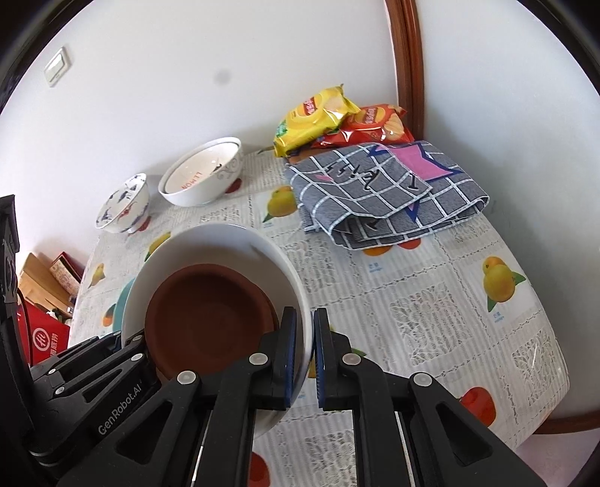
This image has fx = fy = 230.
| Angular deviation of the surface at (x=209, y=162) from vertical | 39 degrees |
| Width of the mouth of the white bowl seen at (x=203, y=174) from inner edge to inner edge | 18.6 centimetres |
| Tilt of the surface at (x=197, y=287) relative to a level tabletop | 47 degrees |
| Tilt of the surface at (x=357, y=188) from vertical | 81 degrees |
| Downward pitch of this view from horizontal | 50 degrees |
